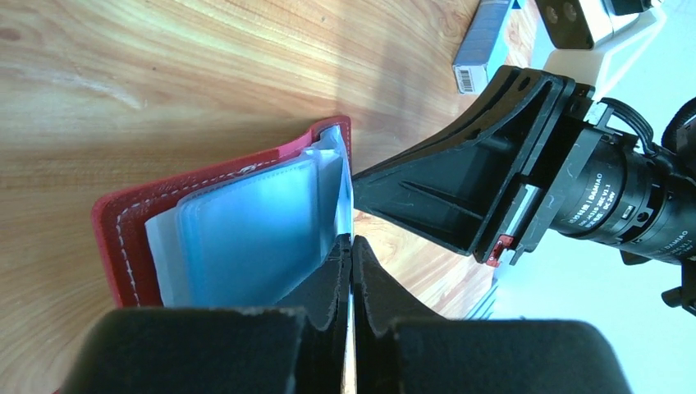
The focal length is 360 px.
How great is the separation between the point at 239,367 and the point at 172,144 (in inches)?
4.66

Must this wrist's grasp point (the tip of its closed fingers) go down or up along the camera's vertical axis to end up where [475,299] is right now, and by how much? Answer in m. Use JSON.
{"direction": "down", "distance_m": 0.151}

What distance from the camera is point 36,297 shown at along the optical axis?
10.3 cm

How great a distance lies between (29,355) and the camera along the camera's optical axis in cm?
10.4

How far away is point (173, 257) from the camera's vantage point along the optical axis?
108mm

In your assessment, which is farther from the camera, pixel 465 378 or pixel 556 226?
pixel 556 226

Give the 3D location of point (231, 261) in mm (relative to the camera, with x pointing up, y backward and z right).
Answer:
(-20, -118, -41)

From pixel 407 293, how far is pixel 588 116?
124mm

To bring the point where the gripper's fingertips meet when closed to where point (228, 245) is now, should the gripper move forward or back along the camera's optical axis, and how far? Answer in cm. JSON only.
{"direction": "back", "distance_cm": 3.3}

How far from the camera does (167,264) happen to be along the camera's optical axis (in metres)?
0.109

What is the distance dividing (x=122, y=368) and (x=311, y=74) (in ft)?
0.557

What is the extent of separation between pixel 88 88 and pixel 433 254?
1.114ft

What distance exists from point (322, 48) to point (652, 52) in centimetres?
66.4

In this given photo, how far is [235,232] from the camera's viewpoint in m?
0.118

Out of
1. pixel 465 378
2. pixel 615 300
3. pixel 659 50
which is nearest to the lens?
pixel 465 378

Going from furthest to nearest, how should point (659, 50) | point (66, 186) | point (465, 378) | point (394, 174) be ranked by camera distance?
point (659, 50) > point (394, 174) > point (66, 186) > point (465, 378)

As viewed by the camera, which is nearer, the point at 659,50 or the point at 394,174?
the point at 394,174

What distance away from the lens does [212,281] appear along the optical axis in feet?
0.373

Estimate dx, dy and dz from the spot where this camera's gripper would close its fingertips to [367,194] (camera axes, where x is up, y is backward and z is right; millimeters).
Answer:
(21, -49, 9)

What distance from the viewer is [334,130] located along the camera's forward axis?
0.641 ft

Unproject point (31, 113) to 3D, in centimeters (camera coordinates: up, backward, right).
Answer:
(2.4, -9.5, -8.7)

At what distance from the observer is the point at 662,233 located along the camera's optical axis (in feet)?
0.595

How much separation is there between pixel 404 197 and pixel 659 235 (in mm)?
133

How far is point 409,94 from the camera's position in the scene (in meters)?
0.272

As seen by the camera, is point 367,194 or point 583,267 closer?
point 367,194

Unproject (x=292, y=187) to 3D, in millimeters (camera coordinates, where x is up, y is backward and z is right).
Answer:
(5, -136, -24)

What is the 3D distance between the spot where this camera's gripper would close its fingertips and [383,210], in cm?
5.7
